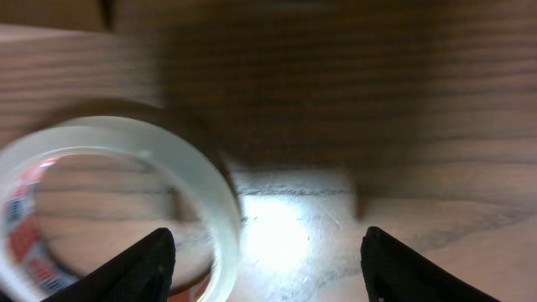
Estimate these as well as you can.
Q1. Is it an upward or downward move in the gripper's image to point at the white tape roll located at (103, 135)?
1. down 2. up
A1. 2.

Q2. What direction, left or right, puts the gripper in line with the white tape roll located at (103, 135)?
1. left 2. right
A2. 1.

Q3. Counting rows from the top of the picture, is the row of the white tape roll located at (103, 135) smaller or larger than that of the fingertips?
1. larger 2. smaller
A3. 2.

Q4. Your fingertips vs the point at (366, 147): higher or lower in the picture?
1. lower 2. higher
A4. 1.

